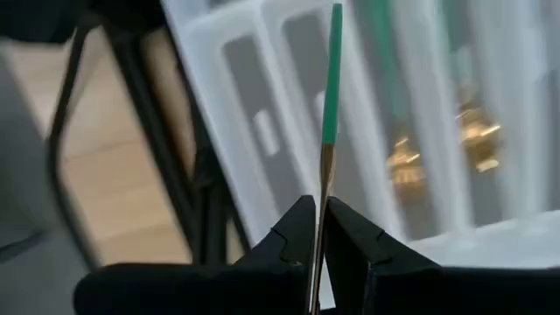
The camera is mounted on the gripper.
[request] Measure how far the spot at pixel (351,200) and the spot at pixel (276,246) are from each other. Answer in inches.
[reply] 7.8 inches
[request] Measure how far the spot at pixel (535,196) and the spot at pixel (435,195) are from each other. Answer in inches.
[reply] 3.3 inches
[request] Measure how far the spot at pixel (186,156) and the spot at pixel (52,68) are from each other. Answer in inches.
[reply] 6.1 inches
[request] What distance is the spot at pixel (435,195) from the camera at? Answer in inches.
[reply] 9.7 inches
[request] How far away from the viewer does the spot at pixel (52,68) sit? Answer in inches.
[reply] 10.7 inches
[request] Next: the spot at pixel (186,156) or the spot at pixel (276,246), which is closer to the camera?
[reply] the spot at pixel (276,246)
